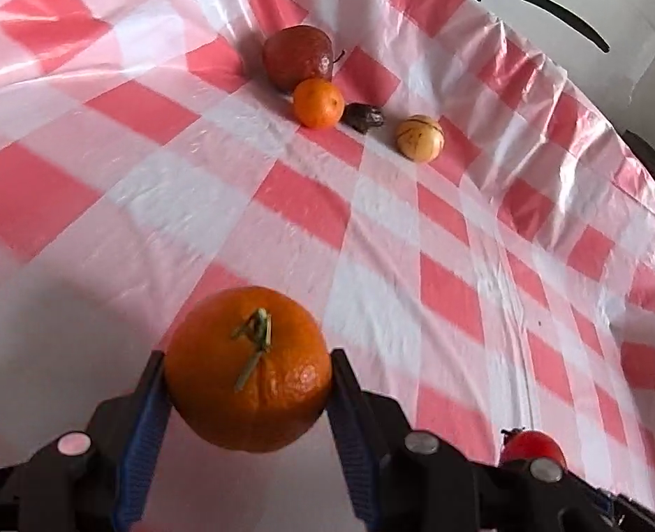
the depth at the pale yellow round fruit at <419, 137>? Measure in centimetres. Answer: About 38.8 cm
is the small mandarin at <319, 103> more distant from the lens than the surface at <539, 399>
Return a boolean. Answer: True
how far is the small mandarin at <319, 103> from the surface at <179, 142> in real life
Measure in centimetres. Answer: About 12.7 cm
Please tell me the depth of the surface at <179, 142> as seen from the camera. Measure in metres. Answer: About 0.228 m
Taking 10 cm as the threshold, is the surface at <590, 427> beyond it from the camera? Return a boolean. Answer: True
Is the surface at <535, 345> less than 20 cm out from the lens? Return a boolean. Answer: False
